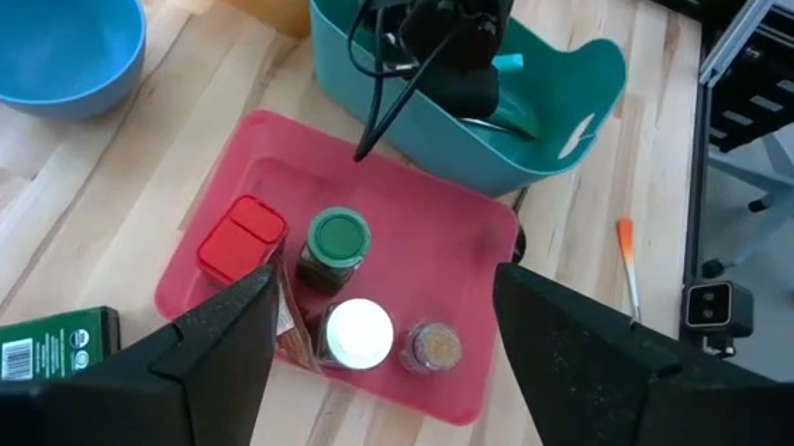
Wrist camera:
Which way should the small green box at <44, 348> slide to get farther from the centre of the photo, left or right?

left

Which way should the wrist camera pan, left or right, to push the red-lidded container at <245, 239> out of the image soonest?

right

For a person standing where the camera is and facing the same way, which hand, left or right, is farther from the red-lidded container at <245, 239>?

right

